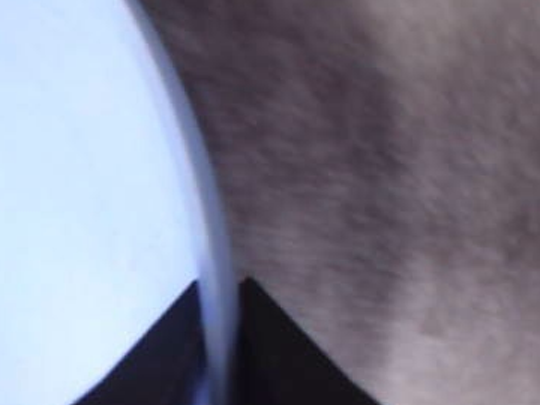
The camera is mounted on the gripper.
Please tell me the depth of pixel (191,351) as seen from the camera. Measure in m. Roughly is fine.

0.10m

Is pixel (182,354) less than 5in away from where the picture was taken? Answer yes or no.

yes

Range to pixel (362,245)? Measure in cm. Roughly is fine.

14cm

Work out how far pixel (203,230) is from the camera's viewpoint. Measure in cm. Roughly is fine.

14cm

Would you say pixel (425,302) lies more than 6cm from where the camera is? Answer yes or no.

yes

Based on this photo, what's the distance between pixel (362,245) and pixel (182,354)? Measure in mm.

53mm

